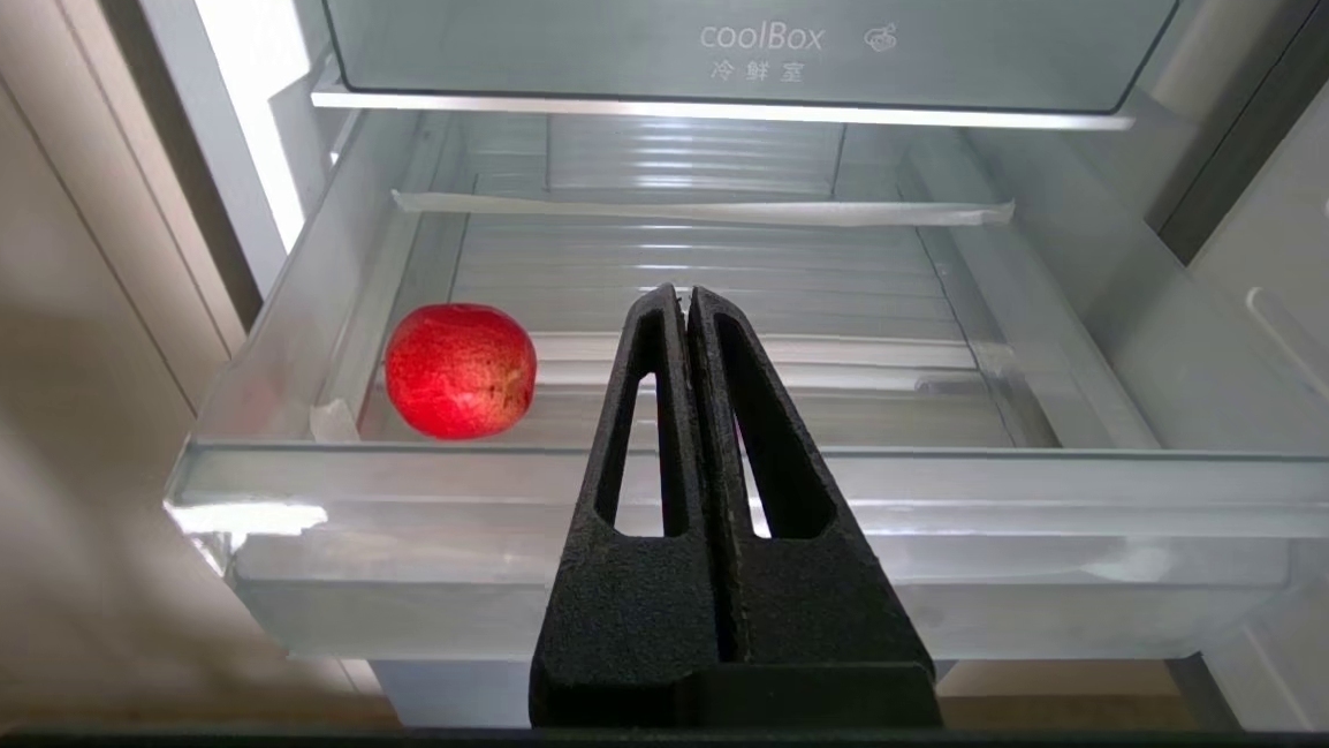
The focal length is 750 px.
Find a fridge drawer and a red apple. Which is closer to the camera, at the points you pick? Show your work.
Fridge drawer: at (496, 518), depth ~ 30.3 cm
Red apple: at (461, 370), depth ~ 42.9 cm
Comparison: 30.3 < 42.9
Closer: fridge drawer
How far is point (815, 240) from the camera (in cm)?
58.1
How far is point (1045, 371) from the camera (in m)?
0.440
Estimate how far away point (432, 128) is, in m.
0.544
